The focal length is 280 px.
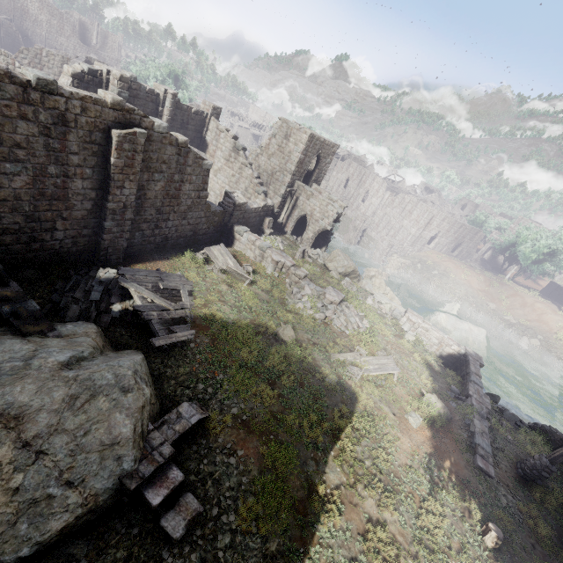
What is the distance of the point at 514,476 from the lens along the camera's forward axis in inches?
482

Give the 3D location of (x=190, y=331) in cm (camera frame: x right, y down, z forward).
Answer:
(-404, 221, 1250)

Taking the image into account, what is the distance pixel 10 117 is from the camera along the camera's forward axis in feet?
28.7

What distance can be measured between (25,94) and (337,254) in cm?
2126

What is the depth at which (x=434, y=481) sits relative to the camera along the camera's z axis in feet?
34.7

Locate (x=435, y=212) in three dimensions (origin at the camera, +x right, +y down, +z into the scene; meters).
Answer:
(24.57, -11.05, 45.06)

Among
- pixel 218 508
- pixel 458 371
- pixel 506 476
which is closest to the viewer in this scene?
pixel 218 508

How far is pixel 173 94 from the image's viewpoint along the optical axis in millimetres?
21531

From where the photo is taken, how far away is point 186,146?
14430 millimetres

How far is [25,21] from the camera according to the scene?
58.3m

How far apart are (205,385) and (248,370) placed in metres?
2.03

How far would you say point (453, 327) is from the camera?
103 ft

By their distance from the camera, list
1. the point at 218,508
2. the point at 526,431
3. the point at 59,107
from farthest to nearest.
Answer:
the point at 526,431 → the point at 59,107 → the point at 218,508

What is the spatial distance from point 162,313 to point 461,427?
15.0m

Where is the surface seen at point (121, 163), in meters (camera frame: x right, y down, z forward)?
(-6.78, -5.02, 11.95)

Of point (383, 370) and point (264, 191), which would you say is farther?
point (264, 191)

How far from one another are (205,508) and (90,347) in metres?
5.66

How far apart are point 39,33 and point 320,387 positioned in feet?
300

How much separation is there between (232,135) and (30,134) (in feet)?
59.5

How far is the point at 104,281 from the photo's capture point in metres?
12.3

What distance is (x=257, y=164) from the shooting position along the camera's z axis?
1199 inches

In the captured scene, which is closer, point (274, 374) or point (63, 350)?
point (63, 350)

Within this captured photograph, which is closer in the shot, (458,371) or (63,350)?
(63,350)
